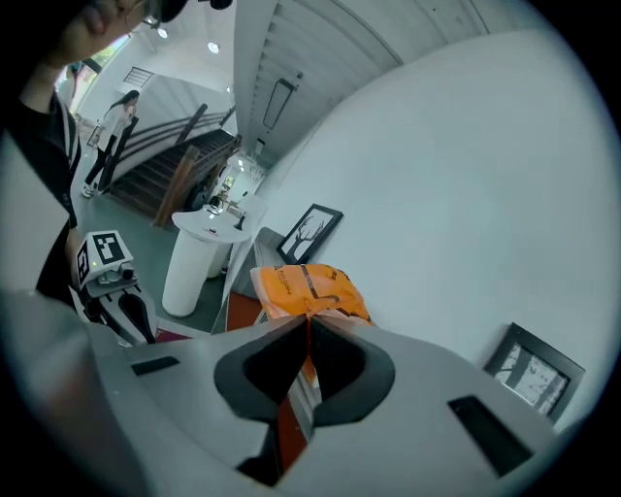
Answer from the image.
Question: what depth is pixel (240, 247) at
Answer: Roughly 1596 mm.

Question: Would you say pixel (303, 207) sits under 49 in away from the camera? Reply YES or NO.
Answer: YES

